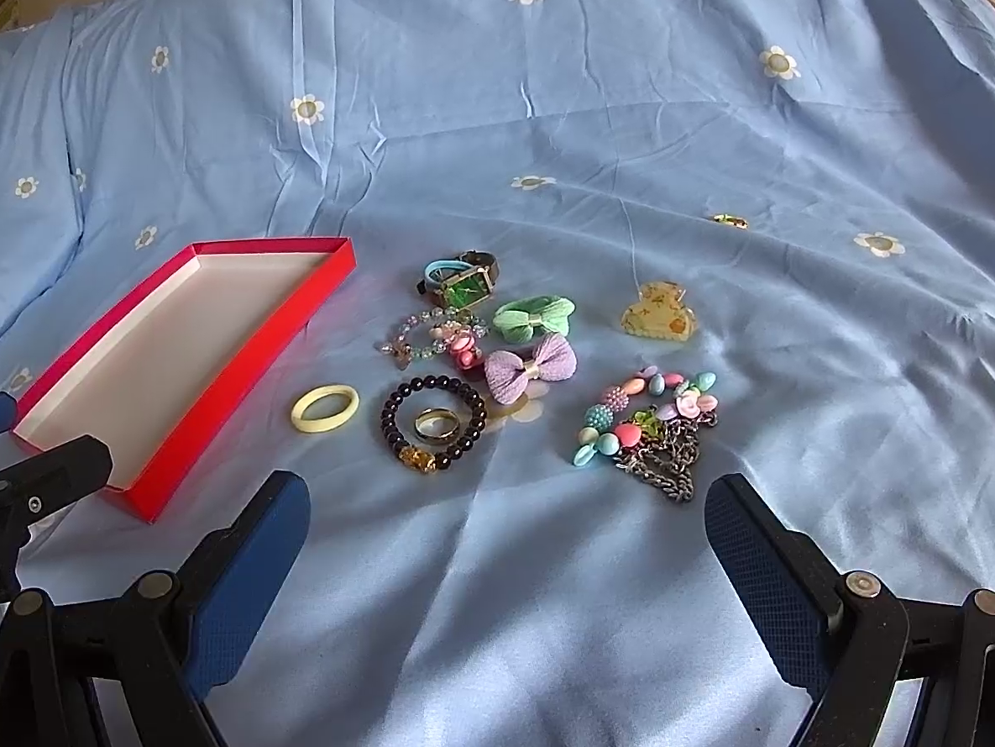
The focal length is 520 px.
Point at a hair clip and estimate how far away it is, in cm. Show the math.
Location: (509, 375)
Endpoints: (487, 383), (570, 348)
Size in the image = sqrt((570 - 487)**2 + (383 - 348)**2) = 90 px
True size ~ 4.8 cm
Depth = focal length * true size / size in the image = 520 * 4.8 / 90 = 27.7 cm
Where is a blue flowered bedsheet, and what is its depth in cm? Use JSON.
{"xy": [514, 648], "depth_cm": 14.0}
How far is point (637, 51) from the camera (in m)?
0.533
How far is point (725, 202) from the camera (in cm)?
41.7
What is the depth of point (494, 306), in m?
0.347
